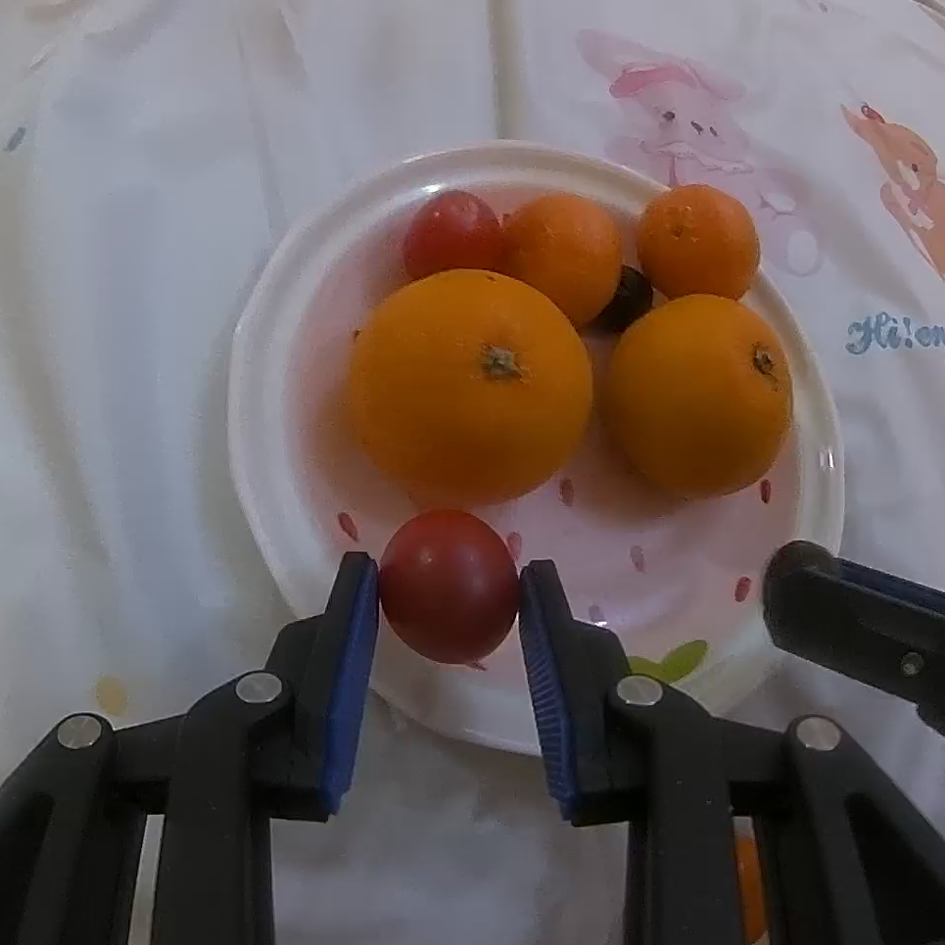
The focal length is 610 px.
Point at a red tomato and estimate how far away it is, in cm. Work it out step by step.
Position in the image: (450, 600)
Edge pixels: (391, 535), (506, 637)
Span in pixels = √((506 − 391)² + (637 − 535)²) = 154 px
Real span ≈ 3.2 cm
Depth = focal length × real span ÷ span in pixels = 610 × 3.2 ÷ 154 = 12.7 cm
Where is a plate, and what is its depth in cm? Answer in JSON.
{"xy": [286, 344], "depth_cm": 16.2}
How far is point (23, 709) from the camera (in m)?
0.113
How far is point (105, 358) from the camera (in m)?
0.147
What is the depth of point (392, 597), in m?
0.119
